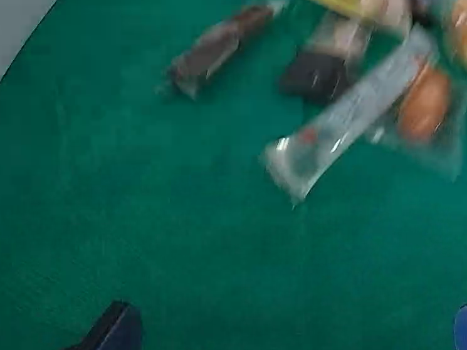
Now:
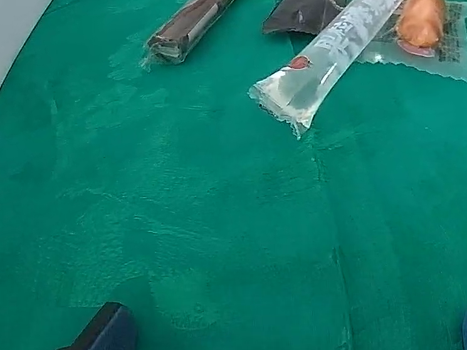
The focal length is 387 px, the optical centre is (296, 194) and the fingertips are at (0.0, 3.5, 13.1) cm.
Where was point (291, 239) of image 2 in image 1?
[273, 302]
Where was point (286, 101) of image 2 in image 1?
[289, 170]
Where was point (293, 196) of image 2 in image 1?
[280, 262]
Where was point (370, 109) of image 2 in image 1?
[362, 186]
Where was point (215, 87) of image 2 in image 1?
[222, 133]
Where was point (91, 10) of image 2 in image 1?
[109, 8]
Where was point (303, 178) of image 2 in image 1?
[291, 246]
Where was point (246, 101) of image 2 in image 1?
[251, 160]
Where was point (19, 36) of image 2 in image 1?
[33, 18]
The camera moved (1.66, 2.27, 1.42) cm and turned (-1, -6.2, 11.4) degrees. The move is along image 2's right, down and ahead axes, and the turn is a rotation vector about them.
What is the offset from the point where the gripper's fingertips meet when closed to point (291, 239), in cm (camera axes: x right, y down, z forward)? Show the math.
In image 1: (273, 302)
Lens distortion: small
Without the rotation = (273, 302) rotated by (1, 6.2, -11.4) degrees = (336, 293)
Shift in y = 293 - 239 = 54 px
Pixels from centre = 293 - 194 = 99 px
Depth = (focal length * move down - pixels from centre * move ahead) / shift = (387 * 2.27 - 99 * 1.42) / 54 = (878.49 - 140.58) / 54 = 737.91 / 54 = 13.7 cm
Right of the camera = (x - centre x) * depth / focal length = (291 - 296) * 13.7 / 387 = -0.2 cm
Down from the camera = (y - centre y) * depth / focal length = (239 - 194) * 13.7 / 387 = 1.6 cm
Offset = (right, down, depth) - fingertips = (-0.2, 1.6, 13.7) - (0.0, 3.5, 13.1) = (-0.2, -1.9, 0.6) cm
Between the fingers? maybe
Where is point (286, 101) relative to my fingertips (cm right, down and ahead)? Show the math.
In image 1: (289, 170)
Lens distortion: small
Without the rotation = (289, 170) rotated by (1, 6.2, -11.4) degrees = (325, 161)
Shift in y = 161 - 101 = 60 px
Pixels from centre = 161 - 194 = -33 px
Depth = (focal length * move down - pixels from centre * move ahead) / shift = (387 * 2.27 - (-33) * 1.42) / 60 = (878.49 - (-46.86)) / 60 = 925.35 / 60 = 15.4 cm
Right of the camera = (x - centre x) * depth / focal length = (286 - 296) * 15.4 / 387 = -0.4 cm
Down from the camera = (y - centre y) * depth / focal length = (101 - 194) * 15.4 / 387 = -3.7 cm
Offset = (right, down, depth) - fingertips = (-0.4, -3.7, 15.4) - (0.0, 3.5, 13.1) = (-0.4, -7.2, 2.3) cm
Between the fingers? no
